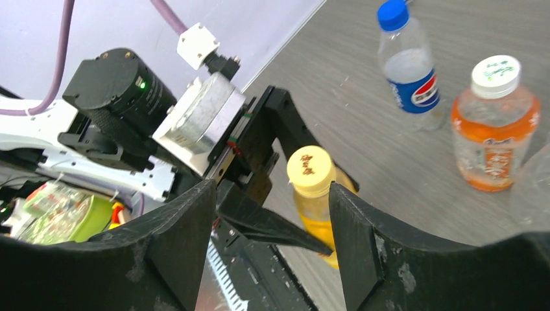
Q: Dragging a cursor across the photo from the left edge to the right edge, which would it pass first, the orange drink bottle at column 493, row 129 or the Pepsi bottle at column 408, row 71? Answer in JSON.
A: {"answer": "the Pepsi bottle"}
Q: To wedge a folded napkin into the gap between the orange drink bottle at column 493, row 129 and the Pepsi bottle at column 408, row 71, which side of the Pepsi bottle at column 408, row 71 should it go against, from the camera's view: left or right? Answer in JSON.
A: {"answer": "right"}
